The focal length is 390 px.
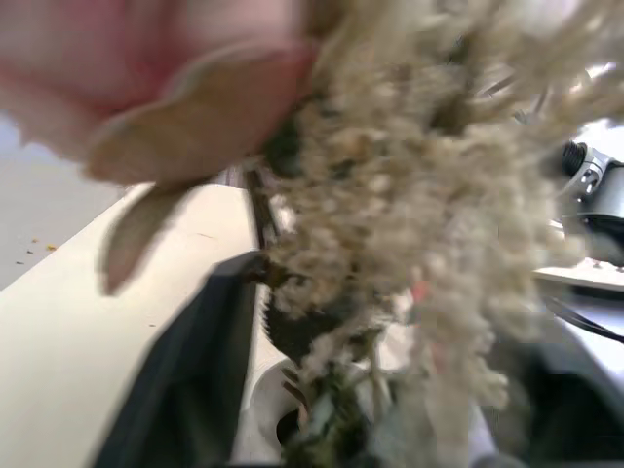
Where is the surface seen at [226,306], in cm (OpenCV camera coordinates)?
(-1.7, 1.4, 7.7)

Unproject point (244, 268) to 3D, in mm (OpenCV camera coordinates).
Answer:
(-15, 8, 89)

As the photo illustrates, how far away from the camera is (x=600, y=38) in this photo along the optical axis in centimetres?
6.7

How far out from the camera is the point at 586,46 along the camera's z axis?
2.67 inches

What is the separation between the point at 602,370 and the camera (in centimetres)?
6.5

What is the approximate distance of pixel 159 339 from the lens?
0.07 m

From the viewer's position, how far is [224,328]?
0.07m

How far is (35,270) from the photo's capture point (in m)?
0.38

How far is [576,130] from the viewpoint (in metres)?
0.07

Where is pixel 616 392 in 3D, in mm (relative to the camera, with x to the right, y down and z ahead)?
(50, 26, 63)

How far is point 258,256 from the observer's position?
0.09m

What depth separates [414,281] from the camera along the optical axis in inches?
2.98
